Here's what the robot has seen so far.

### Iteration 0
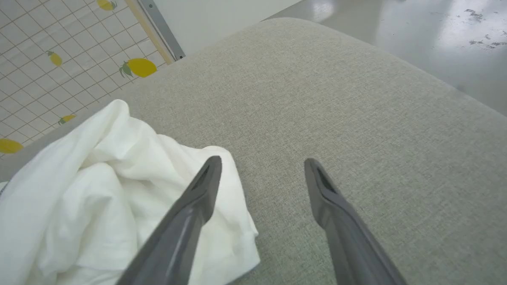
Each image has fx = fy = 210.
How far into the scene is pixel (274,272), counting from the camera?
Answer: That's 0.131 m.
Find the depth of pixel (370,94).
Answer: It's roughly 0.201 m from the lens.

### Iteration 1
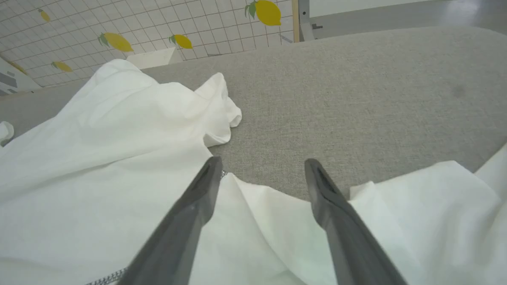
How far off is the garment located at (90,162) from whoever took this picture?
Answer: 0.211 m, roughly.
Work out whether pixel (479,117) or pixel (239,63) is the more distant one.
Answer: Pixel (239,63) is the more distant one.
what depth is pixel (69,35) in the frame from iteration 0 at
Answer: Close to 0.626 m.
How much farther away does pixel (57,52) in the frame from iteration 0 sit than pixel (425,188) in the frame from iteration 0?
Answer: Estimated 0.494 m.
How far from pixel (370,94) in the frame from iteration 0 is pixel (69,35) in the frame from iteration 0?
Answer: Just about 0.851 m.
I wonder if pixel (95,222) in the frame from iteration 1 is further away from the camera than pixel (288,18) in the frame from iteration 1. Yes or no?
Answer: no
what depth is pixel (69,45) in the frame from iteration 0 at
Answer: About 0.640 m from the camera.
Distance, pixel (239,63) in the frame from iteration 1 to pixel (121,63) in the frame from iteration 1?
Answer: It comes to 0.176 m.
